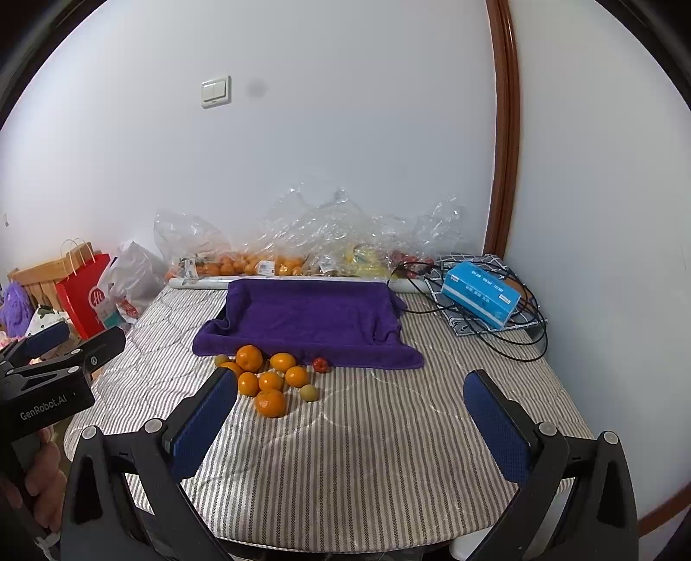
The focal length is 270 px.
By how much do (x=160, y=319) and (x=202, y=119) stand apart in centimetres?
53.8

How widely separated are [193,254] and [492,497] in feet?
2.471

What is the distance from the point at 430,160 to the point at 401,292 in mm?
366

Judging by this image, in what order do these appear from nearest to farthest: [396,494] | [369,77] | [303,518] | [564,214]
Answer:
[303,518] < [396,494] < [564,214] < [369,77]

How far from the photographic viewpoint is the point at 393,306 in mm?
510

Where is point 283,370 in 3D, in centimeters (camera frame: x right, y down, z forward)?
(-10.4, 12.0, 39.4)

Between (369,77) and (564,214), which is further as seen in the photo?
(369,77)

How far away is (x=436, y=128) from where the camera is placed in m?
0.582

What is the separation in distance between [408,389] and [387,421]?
0.228 ft

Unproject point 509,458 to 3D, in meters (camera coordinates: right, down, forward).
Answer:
(0.054, 0.056, 0.065)

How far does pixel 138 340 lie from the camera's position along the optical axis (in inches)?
17.35

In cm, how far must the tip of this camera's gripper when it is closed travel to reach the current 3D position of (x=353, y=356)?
28.8

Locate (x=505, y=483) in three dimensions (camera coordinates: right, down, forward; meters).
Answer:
(0.195, 0.238, 0.228)

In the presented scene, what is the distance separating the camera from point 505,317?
45.0 centimetres

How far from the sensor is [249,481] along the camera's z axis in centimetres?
24.3

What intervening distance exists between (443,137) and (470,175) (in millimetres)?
136

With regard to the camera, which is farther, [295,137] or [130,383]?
[295,137]

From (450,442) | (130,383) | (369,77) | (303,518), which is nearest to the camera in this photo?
(303,518)

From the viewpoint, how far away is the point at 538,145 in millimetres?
459

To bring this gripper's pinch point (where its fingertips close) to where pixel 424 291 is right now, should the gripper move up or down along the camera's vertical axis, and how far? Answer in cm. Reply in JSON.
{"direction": "up", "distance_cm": 4.0}

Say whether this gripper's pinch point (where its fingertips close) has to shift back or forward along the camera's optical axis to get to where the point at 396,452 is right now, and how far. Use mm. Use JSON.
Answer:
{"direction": "forward", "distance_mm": 159}

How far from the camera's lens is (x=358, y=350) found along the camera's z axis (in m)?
0.406

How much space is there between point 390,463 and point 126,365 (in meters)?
0.505

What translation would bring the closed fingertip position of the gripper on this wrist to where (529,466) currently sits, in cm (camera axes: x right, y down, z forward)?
(5.4, 1.6, -7.4)

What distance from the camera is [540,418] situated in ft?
0.988

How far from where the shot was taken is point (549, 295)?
1.633 ft

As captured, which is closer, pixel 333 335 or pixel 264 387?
pixel 264 387
